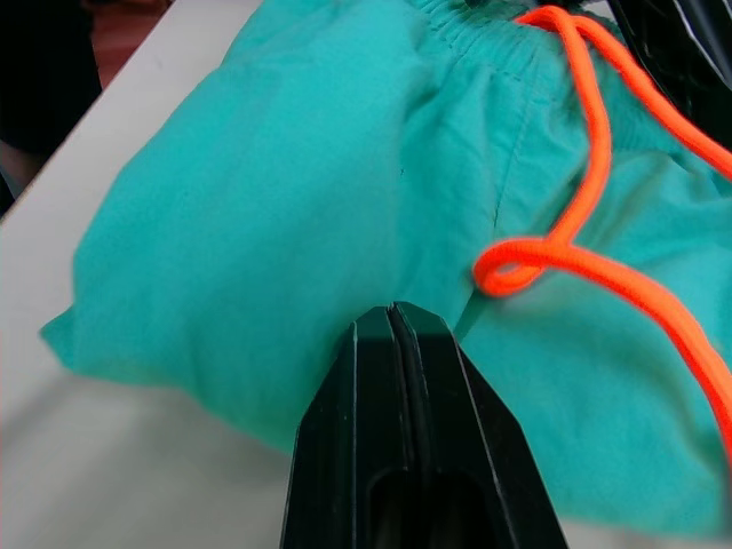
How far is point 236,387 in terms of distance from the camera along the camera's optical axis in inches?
3.51

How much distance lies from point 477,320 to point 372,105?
59 millimetres

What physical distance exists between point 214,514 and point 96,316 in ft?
0.161

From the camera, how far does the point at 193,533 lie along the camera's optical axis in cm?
9.6

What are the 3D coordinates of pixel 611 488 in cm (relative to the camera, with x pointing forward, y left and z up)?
(8.5, -4.7, -4.2)

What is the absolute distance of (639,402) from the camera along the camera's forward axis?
93 mm

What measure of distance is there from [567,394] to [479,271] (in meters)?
0.032

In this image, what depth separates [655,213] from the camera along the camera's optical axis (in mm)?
119

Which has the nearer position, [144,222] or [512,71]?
[144,222]

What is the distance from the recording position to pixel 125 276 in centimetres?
9.0

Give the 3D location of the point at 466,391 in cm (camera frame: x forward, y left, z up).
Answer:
(6.6, -1.5, -1.8)

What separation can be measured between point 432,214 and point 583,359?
1.85 inches

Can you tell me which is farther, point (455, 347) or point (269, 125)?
point (269, 125)

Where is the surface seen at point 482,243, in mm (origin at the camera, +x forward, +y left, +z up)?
(106, -27, 7)

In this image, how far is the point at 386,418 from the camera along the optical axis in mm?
61

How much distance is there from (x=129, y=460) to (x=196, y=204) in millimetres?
60

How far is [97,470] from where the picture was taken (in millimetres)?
103

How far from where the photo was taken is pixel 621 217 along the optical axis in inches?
4.68

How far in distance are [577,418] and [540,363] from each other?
0.043 feet

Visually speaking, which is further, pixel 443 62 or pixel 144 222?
pixel 443 62

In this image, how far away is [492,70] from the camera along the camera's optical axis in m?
0.133
